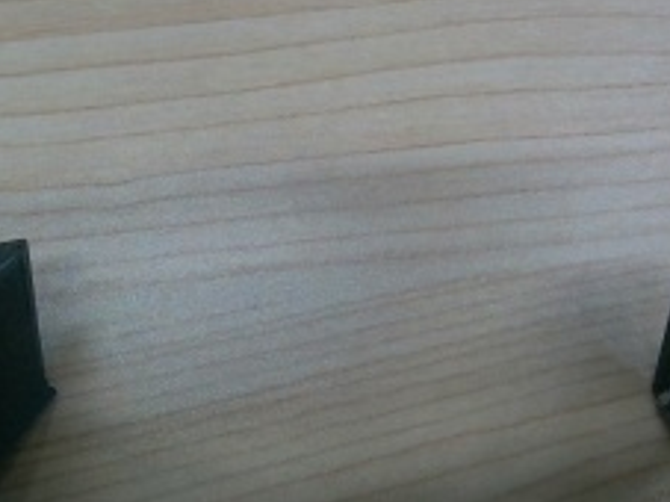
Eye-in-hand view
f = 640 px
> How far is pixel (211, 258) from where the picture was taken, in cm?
Pixel (211, 258) lies at roughly 10.4 cm from the camera.
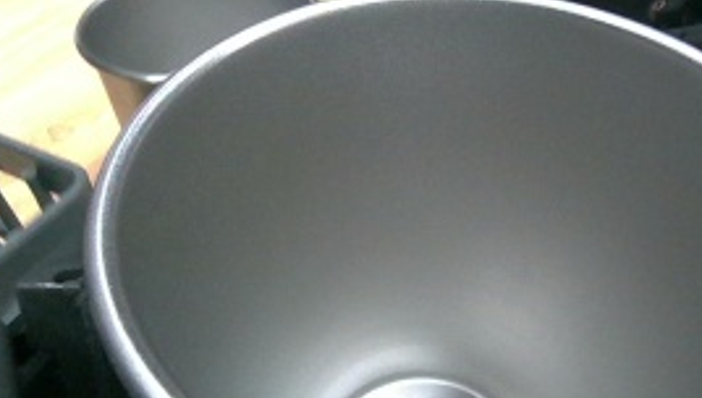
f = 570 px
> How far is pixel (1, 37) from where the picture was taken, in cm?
Pixel (1, 37) lies at roughly 34.9 cm from the camera.
